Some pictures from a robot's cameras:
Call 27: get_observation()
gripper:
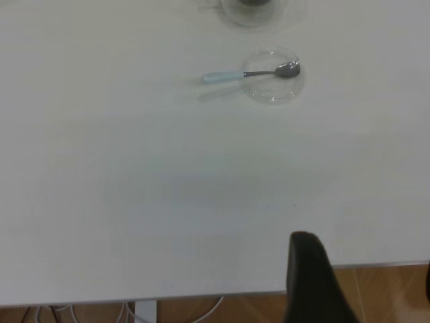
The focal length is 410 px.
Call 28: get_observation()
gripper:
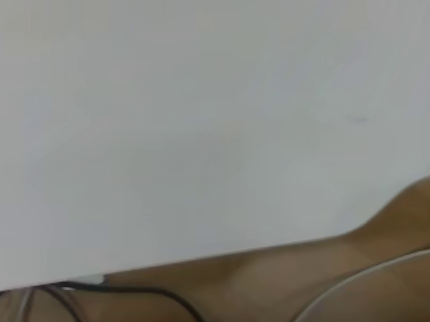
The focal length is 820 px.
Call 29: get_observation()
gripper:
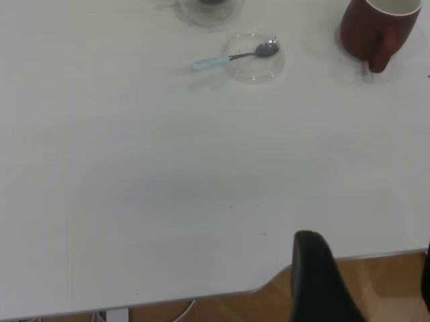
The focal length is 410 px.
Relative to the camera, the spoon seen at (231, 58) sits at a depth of 57.2 centimeters.
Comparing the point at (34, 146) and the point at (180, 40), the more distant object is the point at (180, 40).
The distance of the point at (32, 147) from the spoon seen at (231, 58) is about 28.3 centimeters.
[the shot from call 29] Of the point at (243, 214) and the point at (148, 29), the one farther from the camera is the point at (148, 29).
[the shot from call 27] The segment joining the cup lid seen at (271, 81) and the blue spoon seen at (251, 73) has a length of 3.0 centimeters.
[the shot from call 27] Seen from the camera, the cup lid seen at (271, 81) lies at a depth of 55.9 centimeters.
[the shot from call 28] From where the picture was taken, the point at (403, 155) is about 43.7 centimeters away.
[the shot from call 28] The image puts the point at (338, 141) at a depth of 43.8 centimeters.
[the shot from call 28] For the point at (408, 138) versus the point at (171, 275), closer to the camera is the point at (408, 138).
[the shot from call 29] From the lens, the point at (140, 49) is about 57.5 centimeters away.
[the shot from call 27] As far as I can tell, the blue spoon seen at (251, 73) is 56.3 centimeters from the camera.
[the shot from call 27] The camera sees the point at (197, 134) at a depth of 52.5 centimeters.
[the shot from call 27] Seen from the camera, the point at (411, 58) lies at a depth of 57.4 centimeters.
